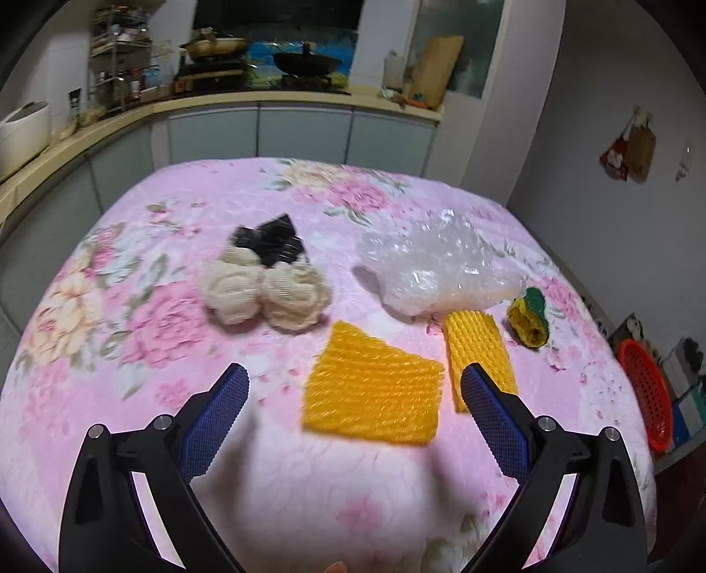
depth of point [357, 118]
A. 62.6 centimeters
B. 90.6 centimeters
B
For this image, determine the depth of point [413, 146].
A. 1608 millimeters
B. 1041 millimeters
B
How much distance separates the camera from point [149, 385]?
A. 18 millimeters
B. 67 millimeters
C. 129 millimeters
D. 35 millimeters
C
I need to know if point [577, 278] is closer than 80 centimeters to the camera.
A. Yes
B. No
B
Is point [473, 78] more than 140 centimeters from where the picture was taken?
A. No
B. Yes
A
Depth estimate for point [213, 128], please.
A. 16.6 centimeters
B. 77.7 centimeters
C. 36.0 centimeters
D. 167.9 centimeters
B
